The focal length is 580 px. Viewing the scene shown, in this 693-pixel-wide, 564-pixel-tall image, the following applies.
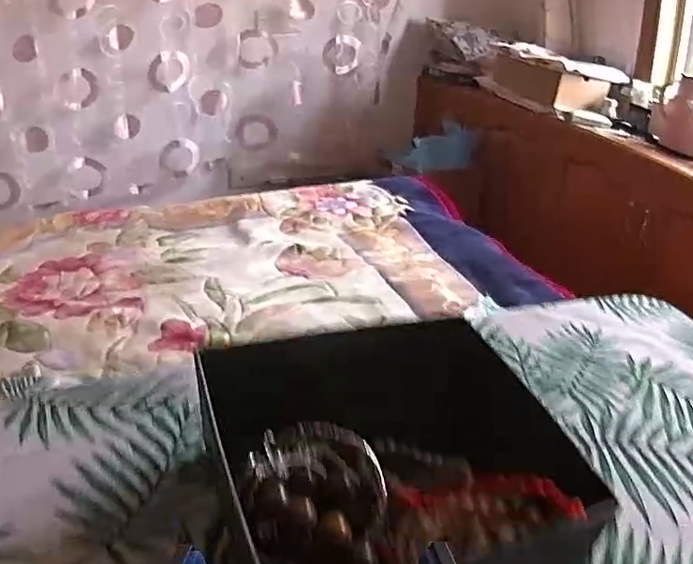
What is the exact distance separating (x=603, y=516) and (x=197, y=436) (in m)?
0.189

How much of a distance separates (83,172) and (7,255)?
33.01 inches

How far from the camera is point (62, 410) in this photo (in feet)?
0.902

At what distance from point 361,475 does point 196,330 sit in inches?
27.21

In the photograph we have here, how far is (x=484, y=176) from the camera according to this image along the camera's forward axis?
6.412ft

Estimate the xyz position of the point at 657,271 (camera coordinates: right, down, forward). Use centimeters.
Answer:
(81.5, -6.7, 136.8)

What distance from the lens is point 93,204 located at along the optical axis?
1.901 m

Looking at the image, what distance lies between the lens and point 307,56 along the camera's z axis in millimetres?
1992

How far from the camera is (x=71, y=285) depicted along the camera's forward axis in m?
0.983

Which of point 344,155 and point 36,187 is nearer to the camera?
point 36,187

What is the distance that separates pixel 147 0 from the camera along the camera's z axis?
1.688m

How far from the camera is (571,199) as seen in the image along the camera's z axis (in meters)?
1.619

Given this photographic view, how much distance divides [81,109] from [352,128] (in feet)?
3.246

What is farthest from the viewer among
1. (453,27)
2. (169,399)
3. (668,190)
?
(453,27)

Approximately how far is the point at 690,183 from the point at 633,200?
193 mm

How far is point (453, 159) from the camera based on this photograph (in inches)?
74.52

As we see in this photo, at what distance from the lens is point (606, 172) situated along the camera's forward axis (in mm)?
1486

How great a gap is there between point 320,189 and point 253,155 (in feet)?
2.326

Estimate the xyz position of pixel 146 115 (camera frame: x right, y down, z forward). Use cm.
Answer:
(-66.9, -60.2, 186.4)

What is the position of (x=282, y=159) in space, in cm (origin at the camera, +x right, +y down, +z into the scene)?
(-23.3, -46.5, 213.1)

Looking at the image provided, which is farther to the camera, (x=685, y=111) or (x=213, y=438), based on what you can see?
(x=685, y=111)

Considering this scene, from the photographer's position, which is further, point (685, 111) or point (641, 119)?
point (641, 119)

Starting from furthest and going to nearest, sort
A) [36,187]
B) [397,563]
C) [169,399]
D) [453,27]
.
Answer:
[453,27]
[36,187]
[169,399]
[397,563]
